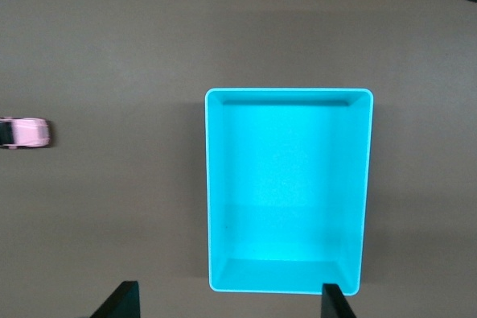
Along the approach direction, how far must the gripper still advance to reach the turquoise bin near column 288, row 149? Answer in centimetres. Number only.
40.1
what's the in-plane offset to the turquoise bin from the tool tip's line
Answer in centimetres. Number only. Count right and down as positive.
[7.6, -6.3]
